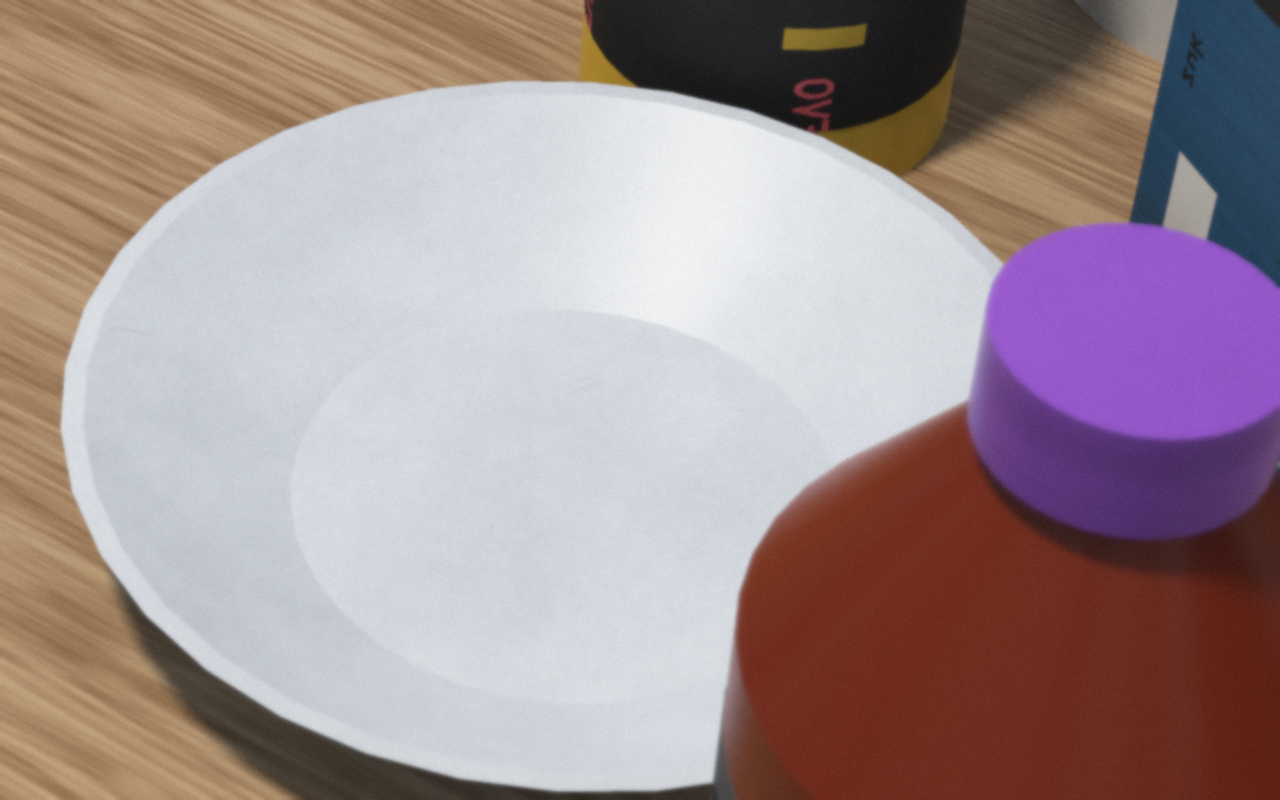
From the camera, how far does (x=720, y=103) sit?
560 millimetres

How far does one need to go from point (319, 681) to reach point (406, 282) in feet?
0.293

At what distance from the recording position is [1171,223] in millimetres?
533

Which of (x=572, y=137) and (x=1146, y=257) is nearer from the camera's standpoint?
(x=1146, y=257)

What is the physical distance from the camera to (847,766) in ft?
1.136

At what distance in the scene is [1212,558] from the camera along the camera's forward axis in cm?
33.8

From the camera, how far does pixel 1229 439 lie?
0.325 metres

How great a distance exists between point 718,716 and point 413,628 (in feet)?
0.151

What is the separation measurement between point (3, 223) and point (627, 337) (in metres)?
0.100

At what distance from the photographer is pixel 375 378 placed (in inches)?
20.88

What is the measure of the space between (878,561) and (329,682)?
0.459 feet

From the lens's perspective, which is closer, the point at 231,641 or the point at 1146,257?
the point at 1146,257

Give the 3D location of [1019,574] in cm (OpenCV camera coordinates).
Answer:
(3.6, 1.7, 33.8)

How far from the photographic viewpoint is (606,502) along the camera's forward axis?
0.515 metres

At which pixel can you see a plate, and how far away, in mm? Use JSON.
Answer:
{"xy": [502, 411], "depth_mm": 527}

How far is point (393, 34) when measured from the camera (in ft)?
1.959

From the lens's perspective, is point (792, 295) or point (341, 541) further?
point (792, 295)

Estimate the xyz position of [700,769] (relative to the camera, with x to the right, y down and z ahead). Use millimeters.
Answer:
(8, 47, 455)
